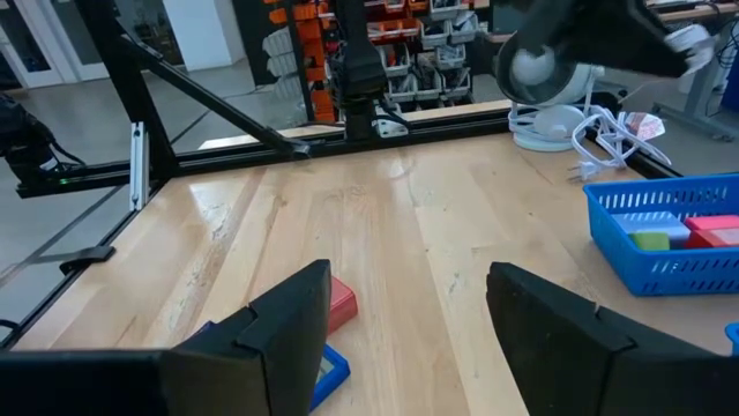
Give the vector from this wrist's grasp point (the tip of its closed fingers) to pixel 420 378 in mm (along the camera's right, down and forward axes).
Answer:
(28, 112, 175)

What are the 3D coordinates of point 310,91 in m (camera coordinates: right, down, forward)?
(-0.441, -0.838, 2.716)

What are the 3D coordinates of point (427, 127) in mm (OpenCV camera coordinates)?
(104, -145, 683)

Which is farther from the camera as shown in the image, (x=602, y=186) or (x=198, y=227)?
(x=198, y=227)

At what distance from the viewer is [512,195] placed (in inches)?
19.05

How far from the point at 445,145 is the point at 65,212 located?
2.91 meters

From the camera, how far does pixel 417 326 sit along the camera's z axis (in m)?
0.33

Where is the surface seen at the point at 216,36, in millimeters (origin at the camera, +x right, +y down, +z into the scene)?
(-2115, -2343, 5095)

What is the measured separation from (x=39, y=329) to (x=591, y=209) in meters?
0.57

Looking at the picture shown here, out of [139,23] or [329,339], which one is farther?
[139,23]

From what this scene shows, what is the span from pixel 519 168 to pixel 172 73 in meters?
0.55

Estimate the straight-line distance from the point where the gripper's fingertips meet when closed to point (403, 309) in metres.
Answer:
0.25

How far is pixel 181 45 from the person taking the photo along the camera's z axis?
5.15m

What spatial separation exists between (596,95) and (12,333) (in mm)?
809

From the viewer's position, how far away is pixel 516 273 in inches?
3.65

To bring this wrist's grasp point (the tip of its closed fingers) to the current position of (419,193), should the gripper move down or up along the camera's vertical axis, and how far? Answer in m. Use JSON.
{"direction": "up", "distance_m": 0.038}

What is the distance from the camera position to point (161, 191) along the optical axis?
0.64 m

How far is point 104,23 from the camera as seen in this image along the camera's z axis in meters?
0.54

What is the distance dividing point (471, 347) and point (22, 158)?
0.79 metres

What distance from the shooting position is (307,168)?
2.114 ft

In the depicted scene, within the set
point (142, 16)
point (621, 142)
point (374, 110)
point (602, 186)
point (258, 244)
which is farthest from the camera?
point (142, 16)

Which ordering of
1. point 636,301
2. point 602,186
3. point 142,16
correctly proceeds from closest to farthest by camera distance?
point 636,301 → point 602,186 → point 142,16

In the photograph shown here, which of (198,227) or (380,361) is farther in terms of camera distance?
(198,227)

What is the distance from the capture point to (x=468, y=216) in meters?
0.46

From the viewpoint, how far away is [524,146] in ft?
1.96

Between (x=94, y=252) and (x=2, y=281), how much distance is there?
79.75 inches

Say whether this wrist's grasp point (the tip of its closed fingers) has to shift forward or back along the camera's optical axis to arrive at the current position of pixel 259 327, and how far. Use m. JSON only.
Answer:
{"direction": "back", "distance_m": 0.044}
